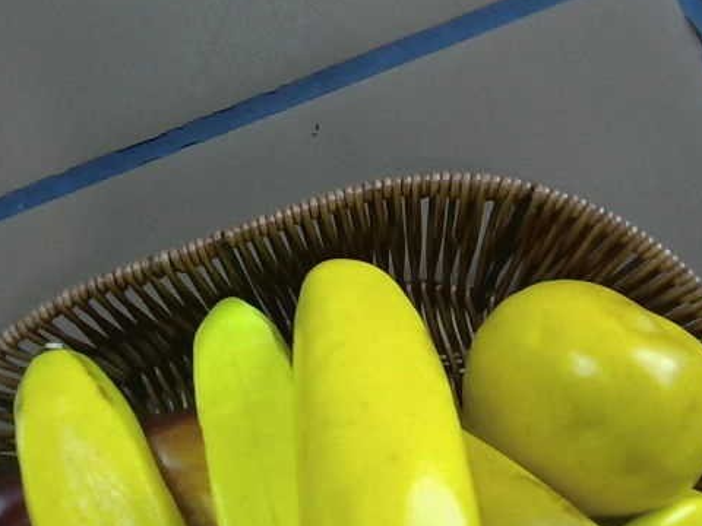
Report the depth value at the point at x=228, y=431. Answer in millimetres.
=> Maybe 198 millimetres.
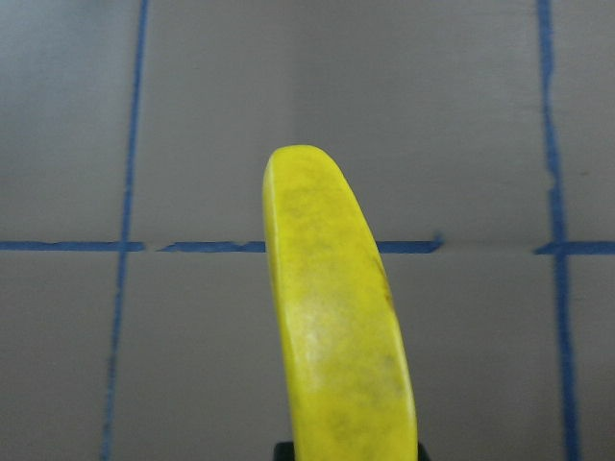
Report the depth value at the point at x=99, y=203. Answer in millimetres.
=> Maybe 471 millimetres.
